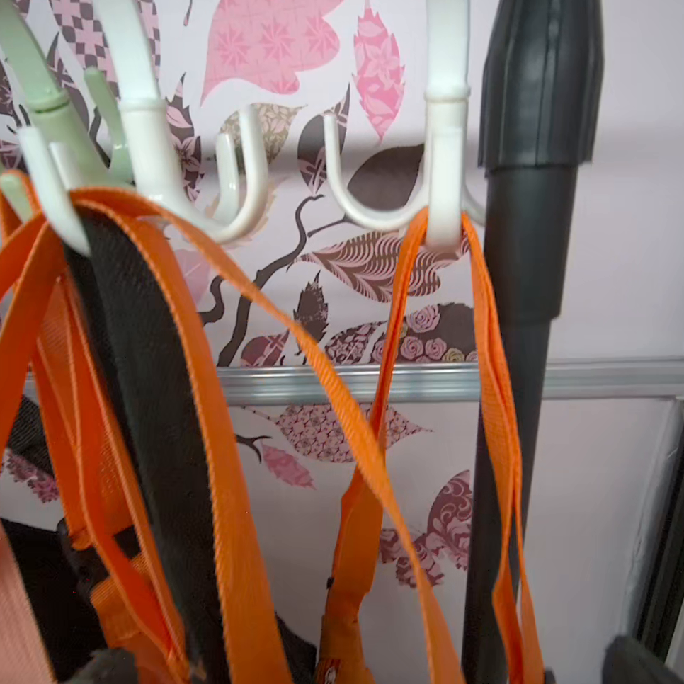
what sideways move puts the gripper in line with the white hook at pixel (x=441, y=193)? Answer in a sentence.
Compared with the fingertips, the white hook at pixel (x=441, y=193) sits off to the side by 14 millimeters to the right.

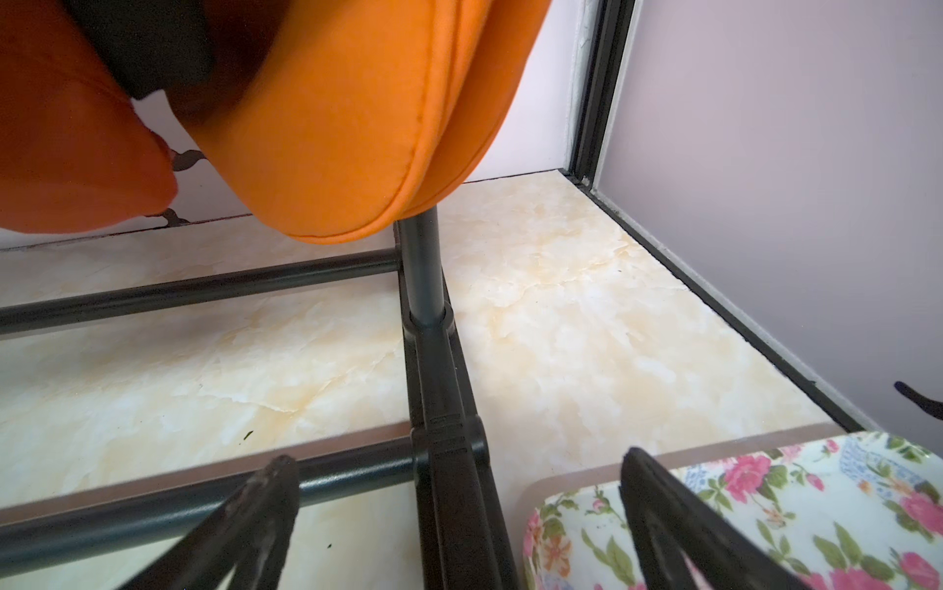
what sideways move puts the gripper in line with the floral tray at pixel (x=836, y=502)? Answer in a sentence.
Compared with the fingertips, the floral tray at pixel (x=836, y=502) sits off to the side by 184 millimeters to the right.

